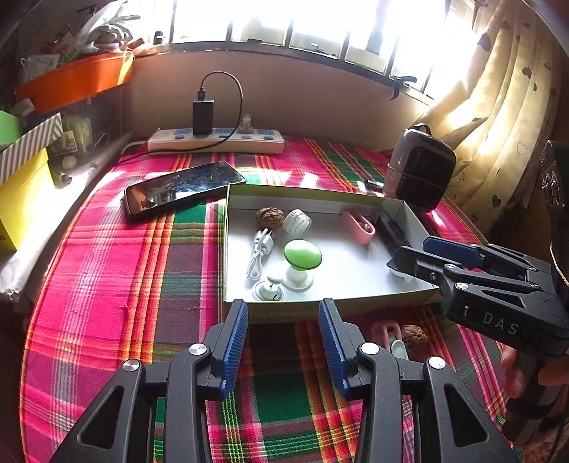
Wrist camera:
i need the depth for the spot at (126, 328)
14.0 centimetres

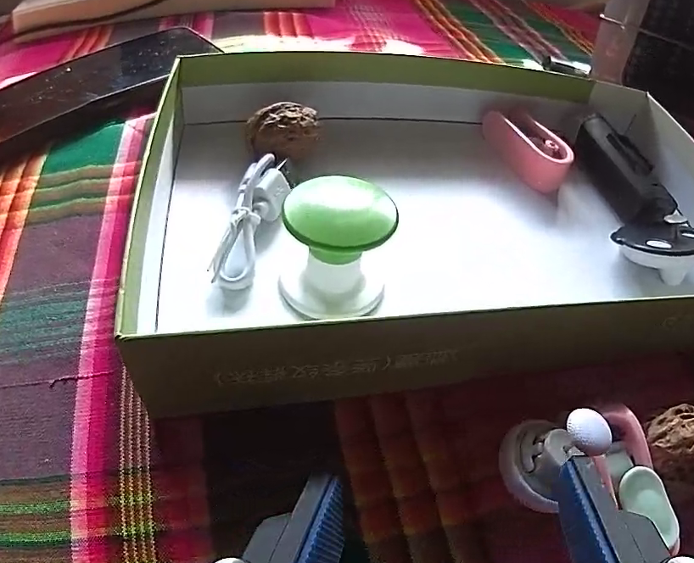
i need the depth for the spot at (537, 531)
11.9 centimetres

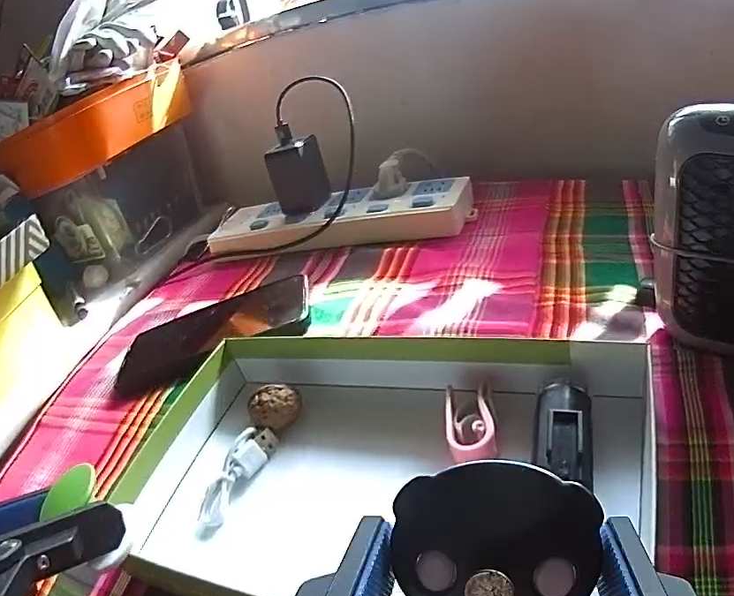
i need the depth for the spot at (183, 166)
67.3 centimetres

